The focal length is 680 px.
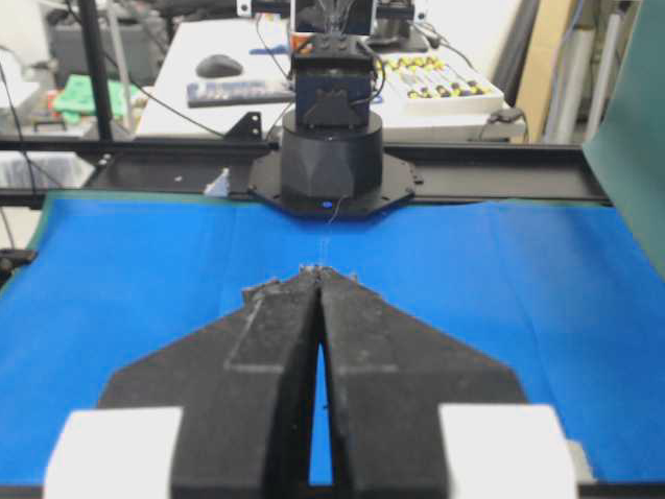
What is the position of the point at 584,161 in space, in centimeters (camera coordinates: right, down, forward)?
(34.9, -12.3, 94.7)

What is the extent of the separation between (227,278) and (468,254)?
255mm

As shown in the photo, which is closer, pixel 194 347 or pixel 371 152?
pixel 194 347

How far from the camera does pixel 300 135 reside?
75.4 cm

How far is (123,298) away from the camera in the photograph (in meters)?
0.63

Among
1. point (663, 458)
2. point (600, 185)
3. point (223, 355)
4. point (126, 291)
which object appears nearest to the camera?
point (223, 355)

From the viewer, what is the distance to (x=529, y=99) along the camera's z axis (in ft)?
9.45

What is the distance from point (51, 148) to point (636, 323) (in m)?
0.76

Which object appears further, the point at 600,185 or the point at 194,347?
the point at 600,185

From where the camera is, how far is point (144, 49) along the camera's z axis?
3036mm

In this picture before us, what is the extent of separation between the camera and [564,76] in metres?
2.82

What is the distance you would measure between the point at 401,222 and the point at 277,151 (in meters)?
0.23

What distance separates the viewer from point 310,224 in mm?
765

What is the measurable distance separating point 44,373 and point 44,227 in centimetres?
24.9

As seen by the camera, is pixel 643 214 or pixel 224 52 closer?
pixel 643 214

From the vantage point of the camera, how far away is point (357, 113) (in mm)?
746

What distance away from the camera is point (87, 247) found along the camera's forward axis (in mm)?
708

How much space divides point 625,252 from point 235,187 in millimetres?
457

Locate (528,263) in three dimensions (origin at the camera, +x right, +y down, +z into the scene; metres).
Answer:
(0.205, 0.015, 0.709)

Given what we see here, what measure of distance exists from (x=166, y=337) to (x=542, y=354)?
325 mm

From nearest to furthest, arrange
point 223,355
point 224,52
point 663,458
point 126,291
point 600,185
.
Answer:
point 223,355
point 663,458
point 126,291
point 600,185
point 224,52

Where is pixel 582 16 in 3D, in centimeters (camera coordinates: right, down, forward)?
(99.4, -93.0, 272.1)

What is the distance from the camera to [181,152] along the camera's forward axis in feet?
3.04
